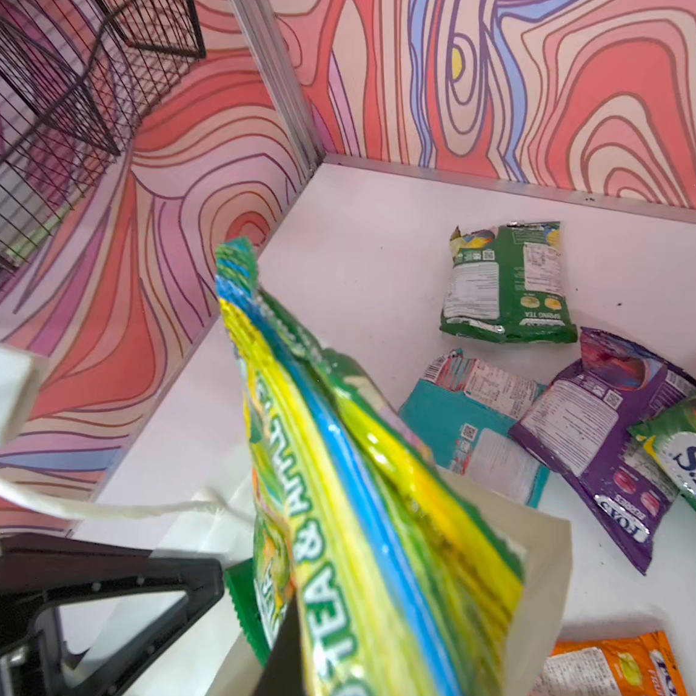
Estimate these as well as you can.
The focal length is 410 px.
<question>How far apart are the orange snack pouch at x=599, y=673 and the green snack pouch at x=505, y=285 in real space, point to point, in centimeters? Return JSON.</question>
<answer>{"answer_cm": 31.4}</answer>
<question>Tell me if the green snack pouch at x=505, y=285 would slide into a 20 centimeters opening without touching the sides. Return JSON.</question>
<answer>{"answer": true}</answer>
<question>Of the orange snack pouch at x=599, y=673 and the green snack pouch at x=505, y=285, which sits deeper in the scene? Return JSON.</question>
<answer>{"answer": "green snack pouch"}</answer>
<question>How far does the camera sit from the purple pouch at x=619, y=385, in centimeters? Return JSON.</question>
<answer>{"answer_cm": 34.6}</answer>
